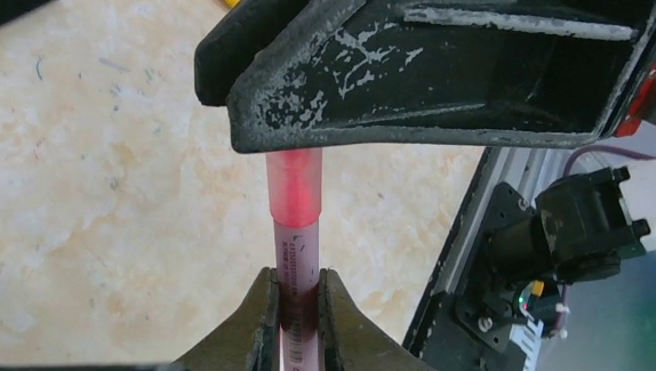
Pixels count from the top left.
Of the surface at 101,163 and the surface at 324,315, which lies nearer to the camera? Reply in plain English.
the surface at 324,315
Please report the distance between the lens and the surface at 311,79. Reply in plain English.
Around 8.4 cm.
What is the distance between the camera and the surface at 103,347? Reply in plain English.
About 30.1 cm from the camera.
